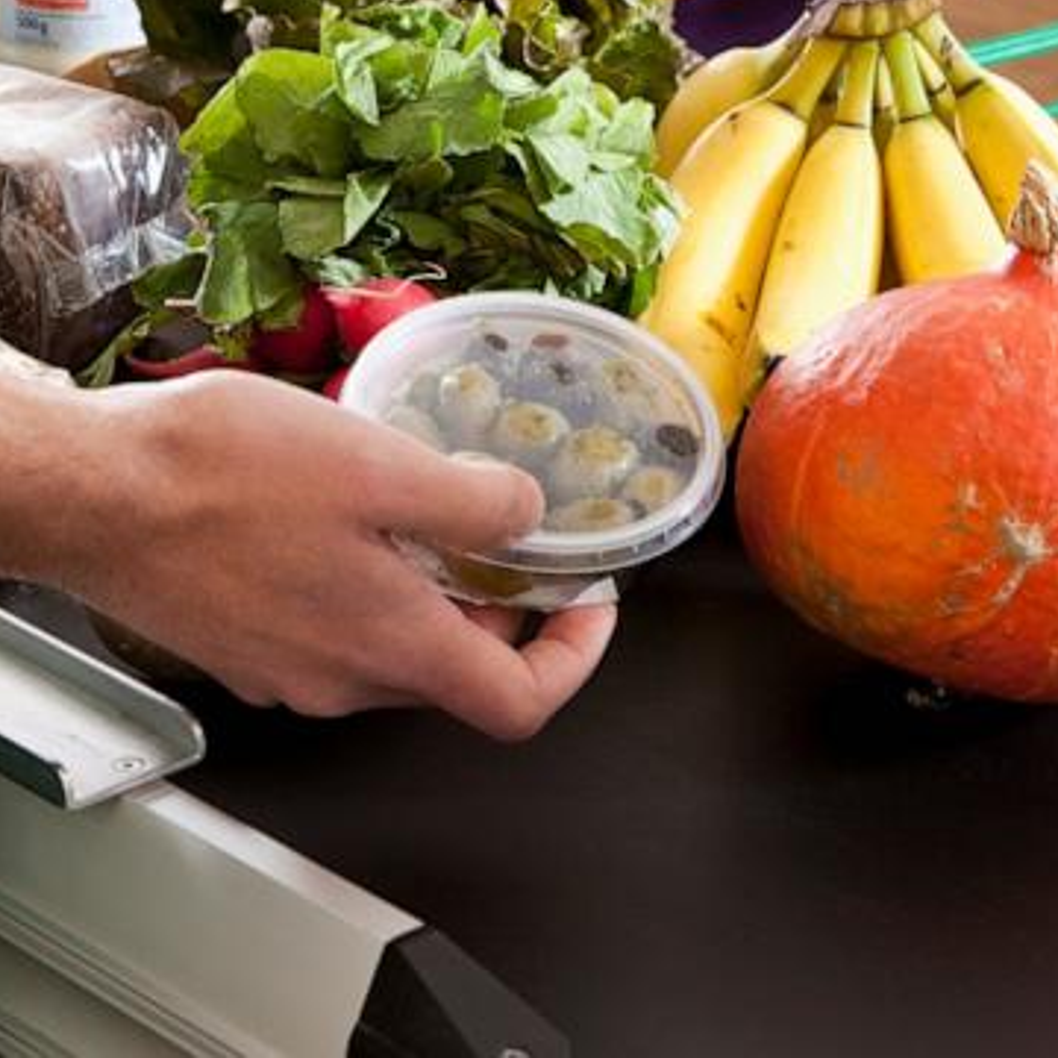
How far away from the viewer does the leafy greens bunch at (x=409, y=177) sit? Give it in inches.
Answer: 67.7 in
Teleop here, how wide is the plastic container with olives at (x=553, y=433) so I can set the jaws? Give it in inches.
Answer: 4.6 in
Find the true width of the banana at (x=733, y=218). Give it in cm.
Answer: 3.8 cm
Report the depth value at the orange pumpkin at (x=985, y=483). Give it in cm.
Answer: 160.1 cm
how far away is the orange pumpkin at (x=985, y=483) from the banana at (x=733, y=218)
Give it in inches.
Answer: 8.7 in
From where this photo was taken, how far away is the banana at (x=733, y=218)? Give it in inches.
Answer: 70.6 in
